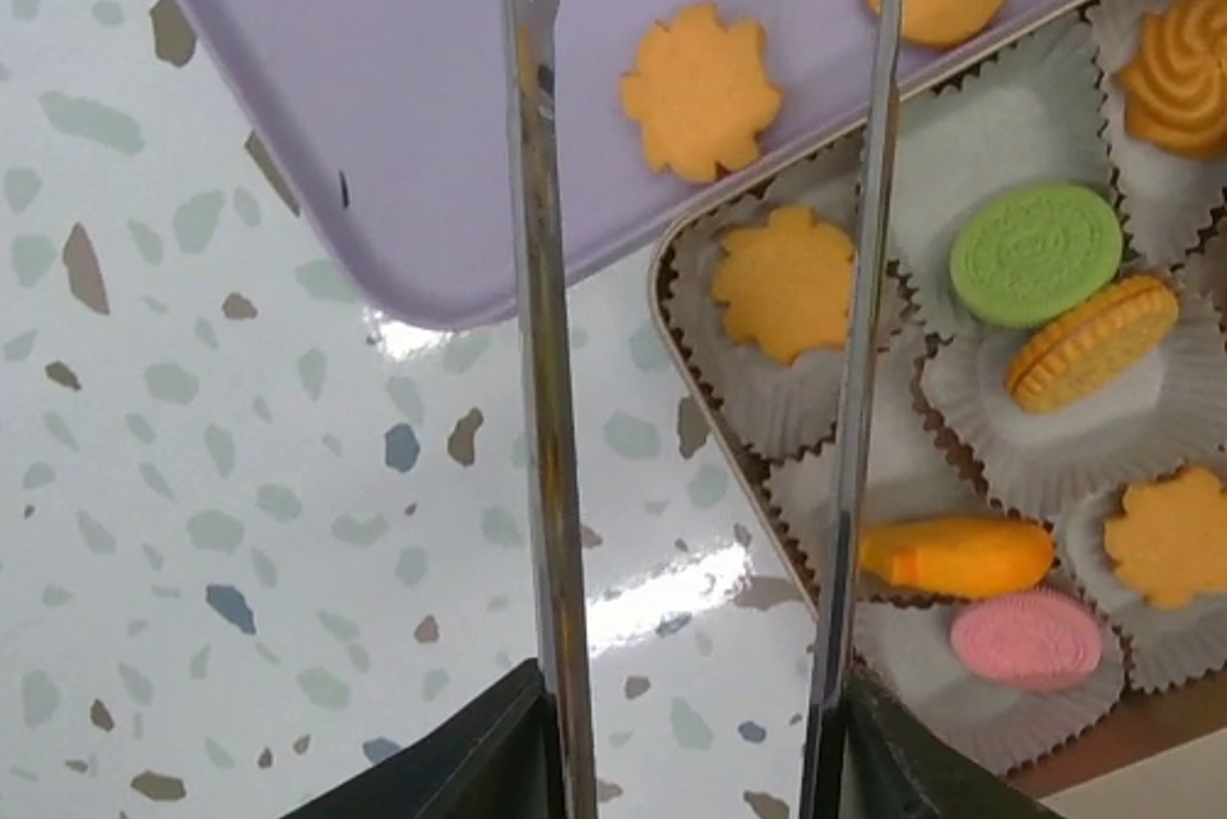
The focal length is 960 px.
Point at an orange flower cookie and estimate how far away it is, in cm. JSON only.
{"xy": [697, 91], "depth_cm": 25.2}
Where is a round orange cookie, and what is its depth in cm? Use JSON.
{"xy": [785, 270], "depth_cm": 26.4}
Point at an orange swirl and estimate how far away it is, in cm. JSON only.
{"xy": [1208, 67], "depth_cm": 24.1}
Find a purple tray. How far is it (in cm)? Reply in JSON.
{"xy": [355, 35], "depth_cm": 26.7}
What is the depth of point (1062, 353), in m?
0.239
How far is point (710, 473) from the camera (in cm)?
30.1
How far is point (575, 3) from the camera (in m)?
0.261
